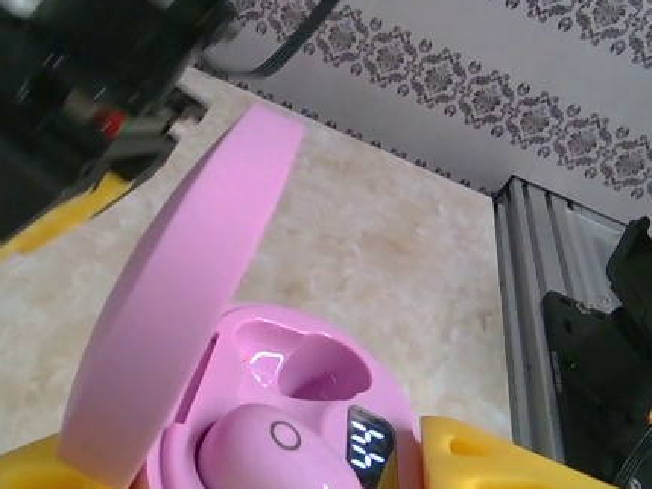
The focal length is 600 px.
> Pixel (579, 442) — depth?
about 42.8 centimeters
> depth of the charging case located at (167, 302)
about 6.0 centimeters
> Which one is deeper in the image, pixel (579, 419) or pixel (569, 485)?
pixel (579, 419)
